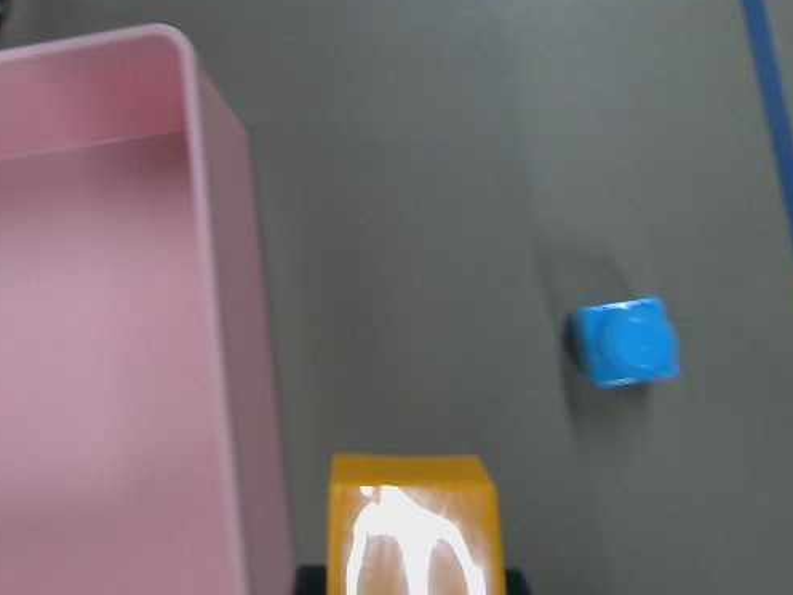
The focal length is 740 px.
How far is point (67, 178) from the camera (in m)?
0.377
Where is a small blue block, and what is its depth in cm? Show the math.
Location: (625, 339)
Opposite edges: (620, 303), (632, 382)
Apparent size = sqrt((632 - 620)^2 + (382 - 303)^2) = 80 px
Actual size ≈ 3.0 cm
Distance from the camera = focal length * actual size / apparent size = 740 * 3.0 / 80 = 27.8 cm
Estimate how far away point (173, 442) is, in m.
0.349
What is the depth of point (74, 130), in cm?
35.8
